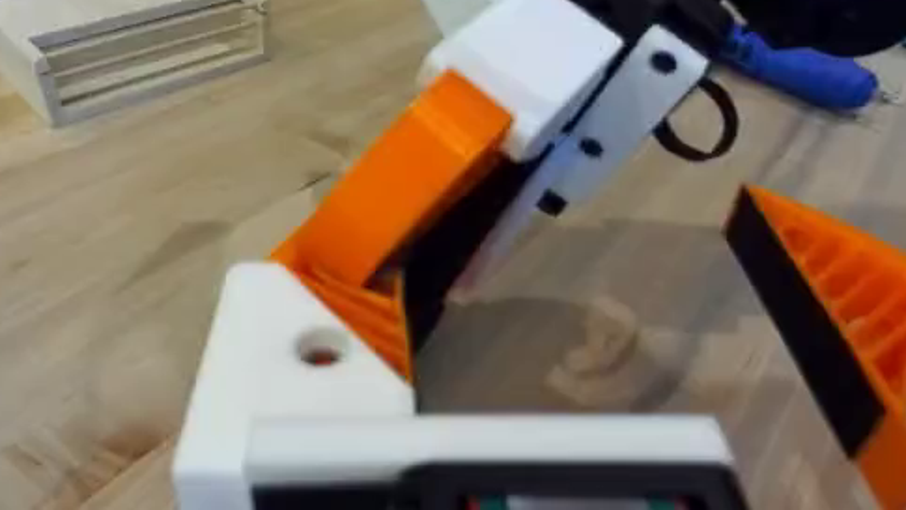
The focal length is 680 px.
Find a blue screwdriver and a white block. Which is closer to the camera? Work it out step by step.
Blue screwdriver: at (794, 70), depth ≈ 60.1 cm
White block: at (124, 25), depth ≈ 50.6 cm
Comparison: 50.6 < 60.1
Answer: white block
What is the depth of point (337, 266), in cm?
15.3
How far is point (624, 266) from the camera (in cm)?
41.9
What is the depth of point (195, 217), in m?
0.416
